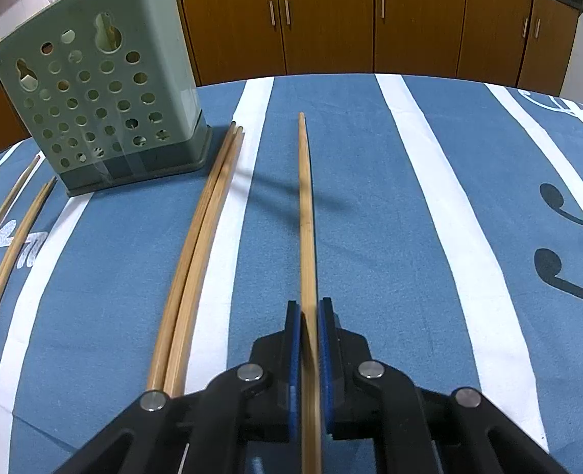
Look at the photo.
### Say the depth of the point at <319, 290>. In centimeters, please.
14.0 centimeters

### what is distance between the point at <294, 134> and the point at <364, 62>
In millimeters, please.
1211 millimeters

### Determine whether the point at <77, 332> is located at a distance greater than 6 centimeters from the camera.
Yes

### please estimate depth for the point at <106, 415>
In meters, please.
0.107 meters

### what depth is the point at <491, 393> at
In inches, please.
3.8 inches

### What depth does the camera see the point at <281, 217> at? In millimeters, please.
170 millimeters

